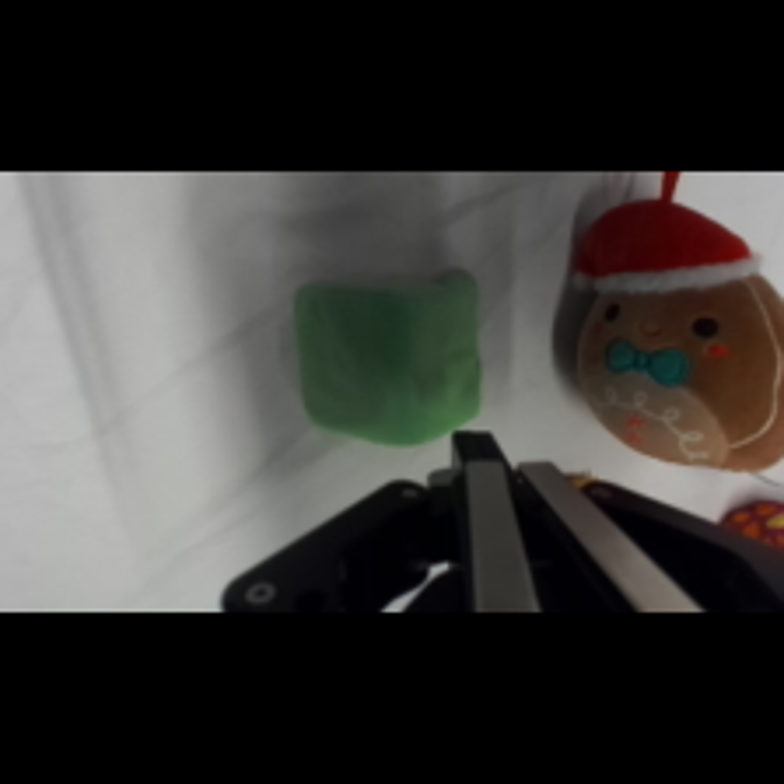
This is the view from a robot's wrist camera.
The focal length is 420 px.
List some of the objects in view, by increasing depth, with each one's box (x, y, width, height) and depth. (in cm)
1. brown gingerbread plush toy: [578, 172, 206, 300]; 18.6 cm
2. green cloth: [298, 273, 185, 171]; 21.1 cm

